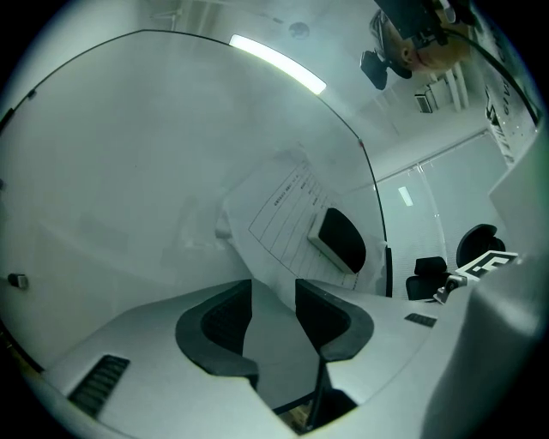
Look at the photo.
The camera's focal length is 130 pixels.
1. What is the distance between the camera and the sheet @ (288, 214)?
Approx. 163 mm.
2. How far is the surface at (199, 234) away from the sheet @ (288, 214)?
Approx. 104 mm.
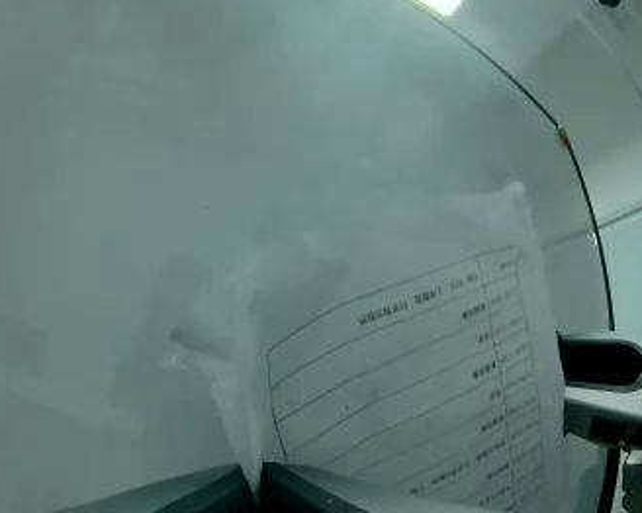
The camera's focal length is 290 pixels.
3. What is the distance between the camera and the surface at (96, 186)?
Approx. 141 mm.
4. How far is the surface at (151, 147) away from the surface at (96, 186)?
Approx. 42 mm.
